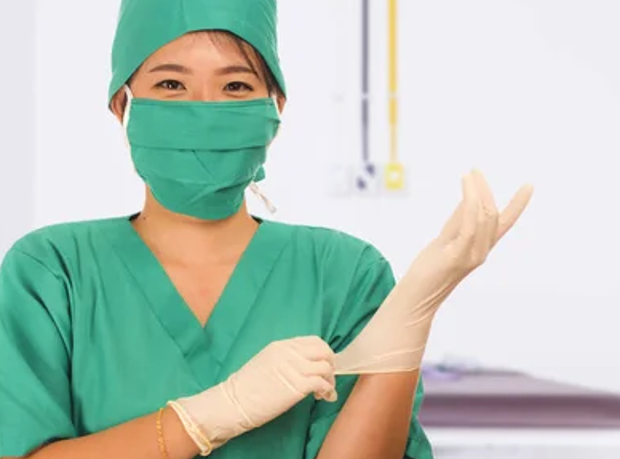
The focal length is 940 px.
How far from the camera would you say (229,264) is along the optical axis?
37.9 inches

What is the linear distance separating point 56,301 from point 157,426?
6.7 inches

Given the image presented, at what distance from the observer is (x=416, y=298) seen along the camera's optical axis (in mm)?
834

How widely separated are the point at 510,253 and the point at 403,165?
0.56m

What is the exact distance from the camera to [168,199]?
92 cm

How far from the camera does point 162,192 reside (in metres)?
0.92

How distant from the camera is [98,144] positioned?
12.9 feet

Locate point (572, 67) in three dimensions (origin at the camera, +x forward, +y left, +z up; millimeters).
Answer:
(3989, -1082, 665)

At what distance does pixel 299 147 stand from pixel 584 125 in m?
1.17

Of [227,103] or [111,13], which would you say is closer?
[227,103]

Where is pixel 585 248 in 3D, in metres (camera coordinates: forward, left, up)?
(3.90, -1.11, -0.08)

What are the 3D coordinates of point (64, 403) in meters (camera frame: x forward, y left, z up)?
(0.86, 0.23, -0.16)

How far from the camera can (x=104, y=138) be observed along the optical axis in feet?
12.9

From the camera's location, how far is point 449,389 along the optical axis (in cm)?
263

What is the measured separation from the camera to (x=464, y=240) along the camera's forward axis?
795mm

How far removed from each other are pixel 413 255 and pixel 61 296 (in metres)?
3.08

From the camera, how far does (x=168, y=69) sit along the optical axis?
2.94 feet

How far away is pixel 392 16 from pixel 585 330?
1513 mm

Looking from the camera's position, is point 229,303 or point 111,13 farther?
point 111,13

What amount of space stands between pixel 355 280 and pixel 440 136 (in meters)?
3.06
